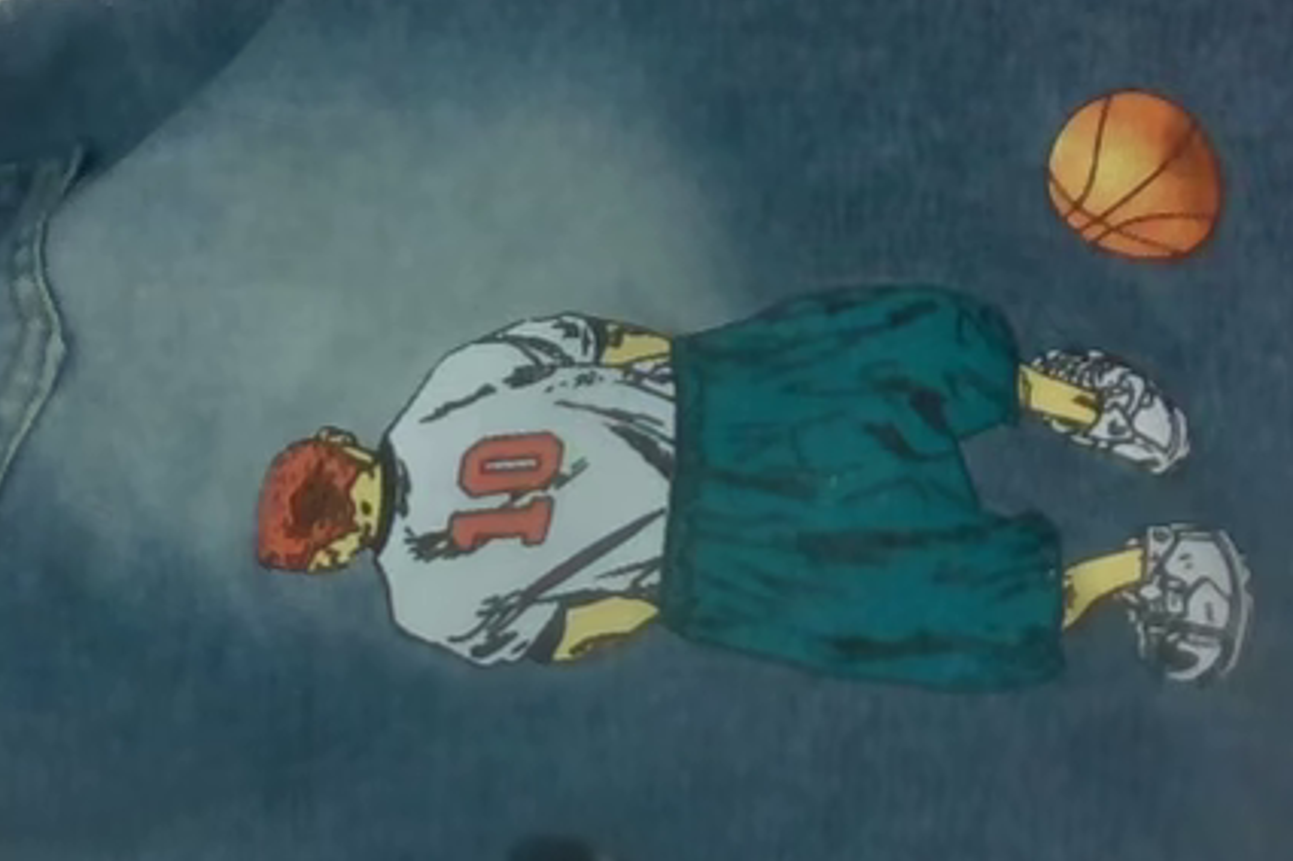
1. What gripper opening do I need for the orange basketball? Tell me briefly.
Maybe 1.0in.
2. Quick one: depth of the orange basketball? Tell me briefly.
I'd say 11.2in.
